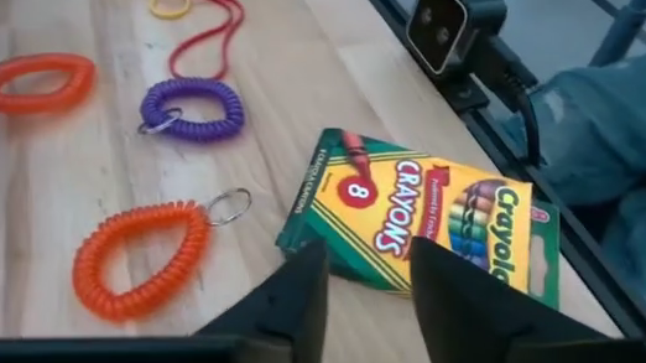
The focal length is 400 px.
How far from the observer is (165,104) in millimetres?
219

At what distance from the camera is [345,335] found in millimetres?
160

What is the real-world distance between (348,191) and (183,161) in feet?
0.279

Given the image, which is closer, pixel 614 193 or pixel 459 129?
pixel 459 129

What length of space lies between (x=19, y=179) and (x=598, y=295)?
0.893 feet

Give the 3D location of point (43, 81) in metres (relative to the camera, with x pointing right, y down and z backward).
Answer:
(-0.157, -0.057, -0.226)

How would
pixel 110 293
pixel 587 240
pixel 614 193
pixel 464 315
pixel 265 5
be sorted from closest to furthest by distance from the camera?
pixel 464 315, pixel 110 293, pixel 587 240, pixel 265 5, pixel 614 193

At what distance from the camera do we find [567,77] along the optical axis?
52.7 centimetres

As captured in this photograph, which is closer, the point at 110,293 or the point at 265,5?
the point at 110,293

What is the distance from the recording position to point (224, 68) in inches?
9.40

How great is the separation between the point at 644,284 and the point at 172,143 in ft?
1.663

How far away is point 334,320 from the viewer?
163 mm

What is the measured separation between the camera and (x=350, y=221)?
172 millimetres

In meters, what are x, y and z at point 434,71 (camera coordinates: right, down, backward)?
(0.066, -0.064, -0.233)

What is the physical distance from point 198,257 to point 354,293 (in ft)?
0.223

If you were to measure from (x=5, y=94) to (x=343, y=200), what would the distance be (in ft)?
0.585

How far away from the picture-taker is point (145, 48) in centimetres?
24.8

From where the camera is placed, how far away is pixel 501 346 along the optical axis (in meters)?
0.060

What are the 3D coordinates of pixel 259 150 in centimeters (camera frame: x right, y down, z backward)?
(-3.3, -1.6, -20.8)

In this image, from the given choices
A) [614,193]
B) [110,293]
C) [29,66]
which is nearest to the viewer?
[110,293]

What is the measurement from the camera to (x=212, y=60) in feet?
0.803

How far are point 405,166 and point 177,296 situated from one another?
11.5 cm

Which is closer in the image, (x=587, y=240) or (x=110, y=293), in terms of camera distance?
(x=110, y=293)
